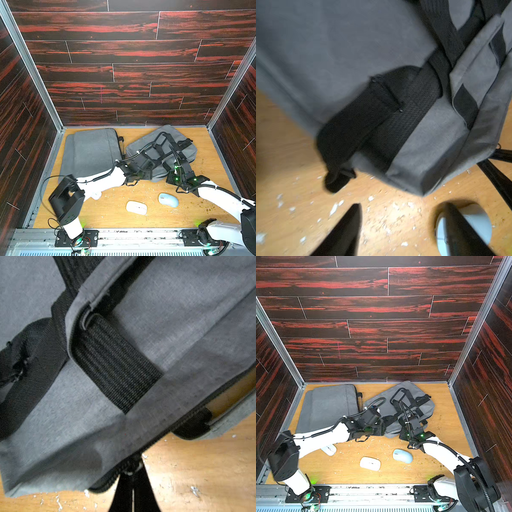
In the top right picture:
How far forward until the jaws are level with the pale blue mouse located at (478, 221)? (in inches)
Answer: Along the gripper's pointing direction, the pale blue mouse located at (478, 221) lies ahead of the fingertips by 3.0 inches.
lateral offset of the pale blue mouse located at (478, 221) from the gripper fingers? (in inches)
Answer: The left/right displacement of the pale blue mouse located at (478, 221) relative to the tool tip is 5.2 inches to the right.
